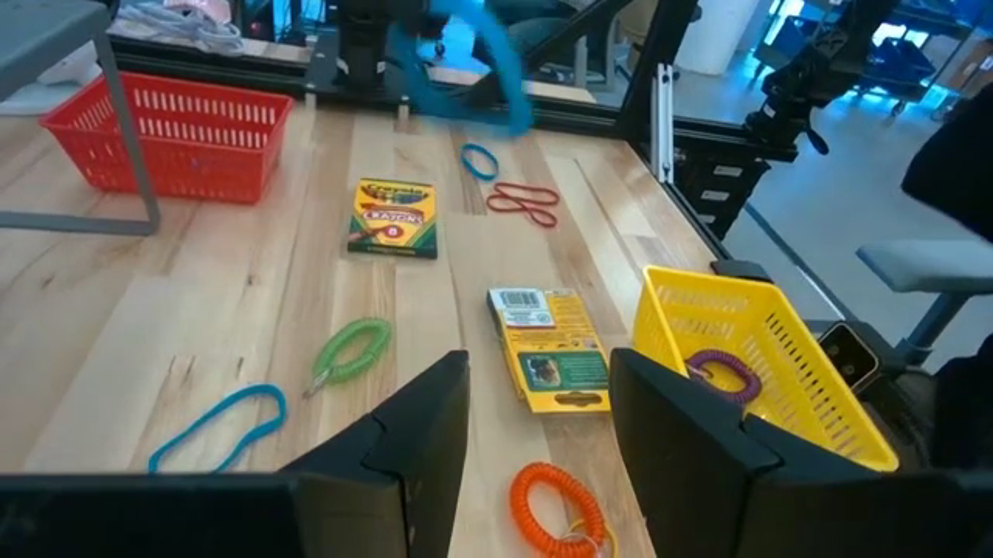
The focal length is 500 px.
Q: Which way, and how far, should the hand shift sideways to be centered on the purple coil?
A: right 13.7 cm
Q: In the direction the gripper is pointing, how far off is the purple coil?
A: 23.6 cm
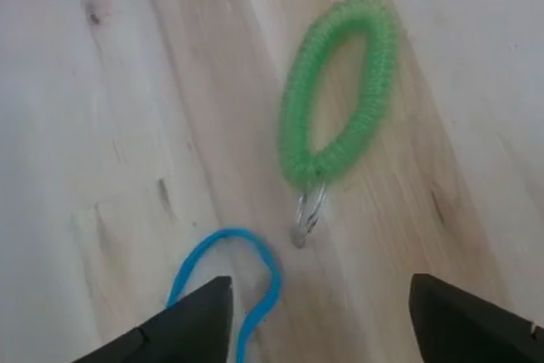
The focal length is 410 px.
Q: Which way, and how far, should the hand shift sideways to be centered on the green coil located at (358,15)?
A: right 1.2 cm
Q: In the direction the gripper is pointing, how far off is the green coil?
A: 5.0 cm
